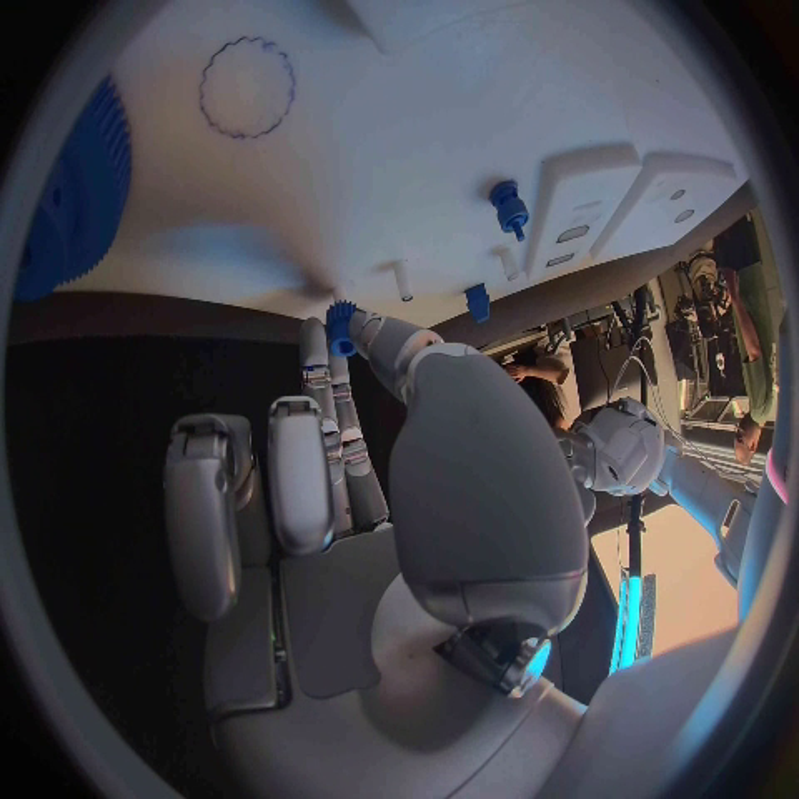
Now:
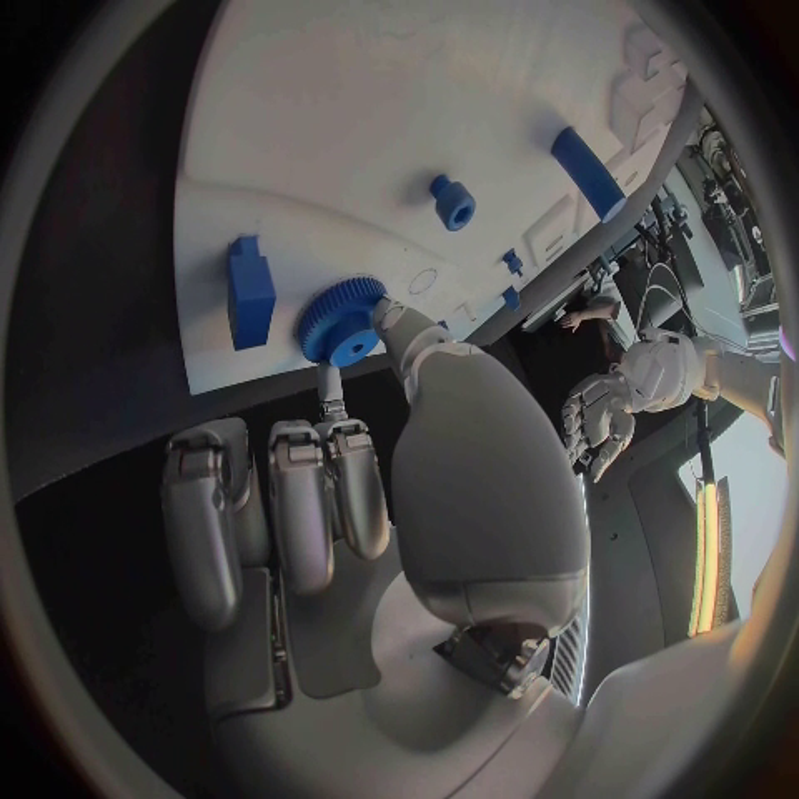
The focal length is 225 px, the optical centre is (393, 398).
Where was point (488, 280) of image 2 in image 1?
[451, 235]
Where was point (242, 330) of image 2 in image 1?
moved
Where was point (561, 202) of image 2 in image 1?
[621, 151]
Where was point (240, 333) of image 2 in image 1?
moved
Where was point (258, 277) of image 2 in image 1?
moved
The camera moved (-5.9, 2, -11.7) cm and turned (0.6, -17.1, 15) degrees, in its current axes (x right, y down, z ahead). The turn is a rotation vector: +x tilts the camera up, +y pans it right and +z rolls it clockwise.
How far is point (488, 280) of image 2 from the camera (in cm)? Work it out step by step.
Same point in image 1: (451, 235)
Lens distortion: too large to triangulate
Estimated depth ≈ 21.8 cm
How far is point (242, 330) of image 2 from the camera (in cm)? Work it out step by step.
Same point in image 1: it moved, so can't triangulate
Estimated depth ≈ 6.4 cm
